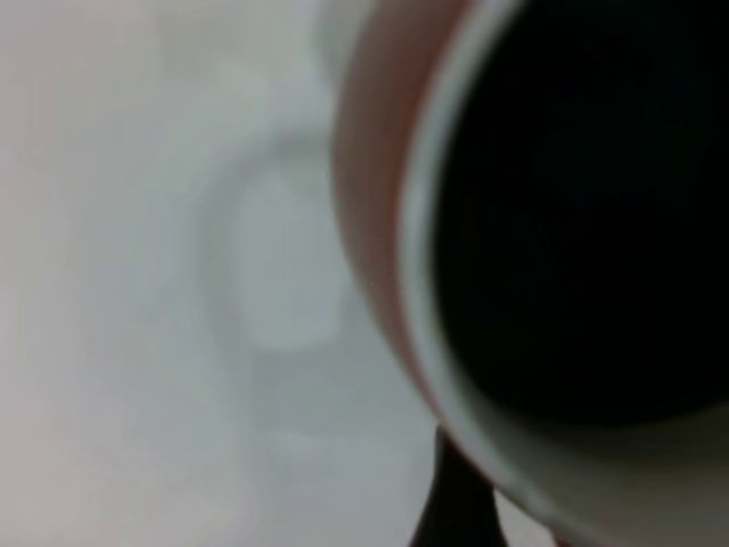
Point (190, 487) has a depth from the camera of 8in.
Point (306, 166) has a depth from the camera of 7in.
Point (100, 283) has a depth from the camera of 7in.
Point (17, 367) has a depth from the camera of 7in.
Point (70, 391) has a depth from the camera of 7in.
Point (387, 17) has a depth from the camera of 6in.
